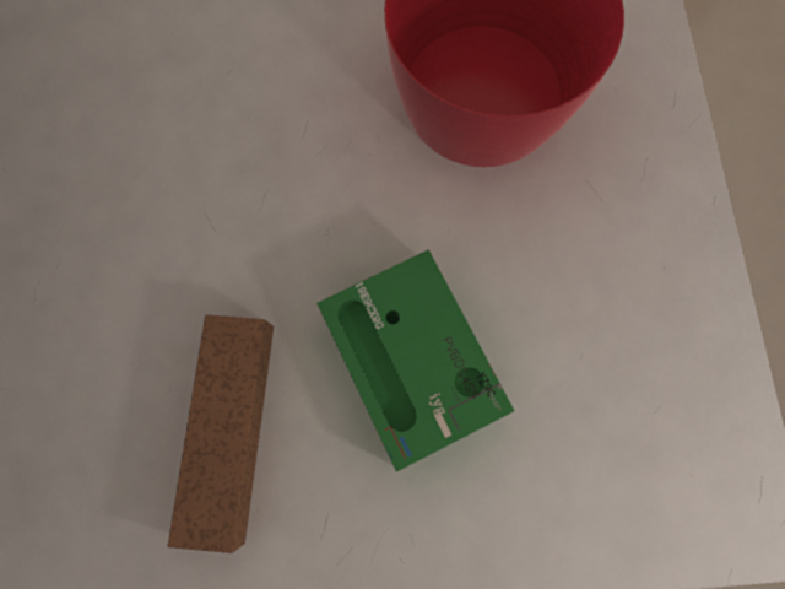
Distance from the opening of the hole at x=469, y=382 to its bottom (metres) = 0.010
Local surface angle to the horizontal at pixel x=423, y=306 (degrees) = 0
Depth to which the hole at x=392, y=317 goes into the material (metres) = 0.022
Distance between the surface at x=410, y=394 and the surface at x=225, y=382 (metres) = 0.152
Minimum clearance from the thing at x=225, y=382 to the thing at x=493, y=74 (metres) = 0.216
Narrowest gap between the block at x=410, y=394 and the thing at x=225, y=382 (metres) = 0.046
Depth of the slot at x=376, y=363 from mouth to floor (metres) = 0.016
